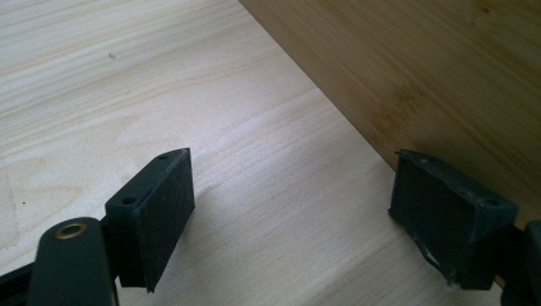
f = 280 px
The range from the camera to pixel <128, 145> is 15.5 cm.
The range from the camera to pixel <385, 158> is 15.2 cm.
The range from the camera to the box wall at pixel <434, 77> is 10.7 cm.
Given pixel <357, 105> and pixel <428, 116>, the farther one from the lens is pixel <357, 105>.
